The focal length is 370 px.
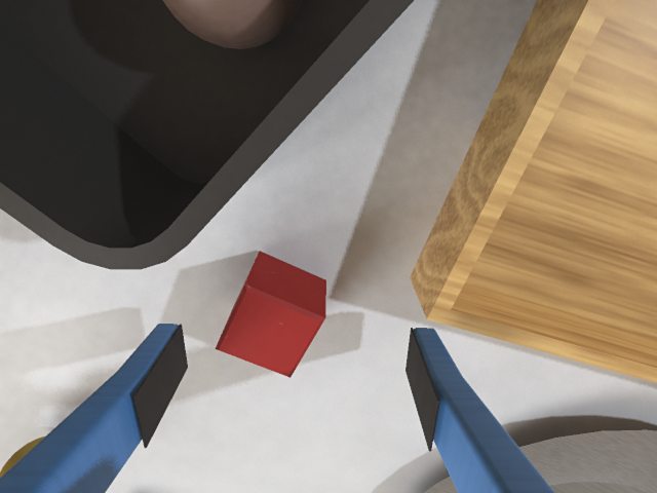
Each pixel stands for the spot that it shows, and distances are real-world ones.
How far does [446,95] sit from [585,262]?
3.77 inches

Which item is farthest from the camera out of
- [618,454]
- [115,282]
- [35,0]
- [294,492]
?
[294,492]

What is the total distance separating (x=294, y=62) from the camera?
129mm

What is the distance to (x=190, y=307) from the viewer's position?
17.4 cm

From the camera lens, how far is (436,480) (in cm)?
22.2

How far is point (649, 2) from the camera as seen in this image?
4.81 inches

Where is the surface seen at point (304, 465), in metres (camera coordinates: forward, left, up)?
(0.217, 0.014, -0.129)

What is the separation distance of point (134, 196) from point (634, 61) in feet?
0.575

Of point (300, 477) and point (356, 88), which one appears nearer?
point (356, 88)

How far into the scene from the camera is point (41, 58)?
129 millimetres

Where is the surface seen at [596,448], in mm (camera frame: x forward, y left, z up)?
(192, -140, -105)

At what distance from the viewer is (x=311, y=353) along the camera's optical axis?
18.4 centimetres

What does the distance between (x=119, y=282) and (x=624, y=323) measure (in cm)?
23.5

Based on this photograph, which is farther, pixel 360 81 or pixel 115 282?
pixel 115 282

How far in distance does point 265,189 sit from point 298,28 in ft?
0.193

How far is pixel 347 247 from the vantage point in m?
0.161

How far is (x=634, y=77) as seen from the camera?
5.16 inches
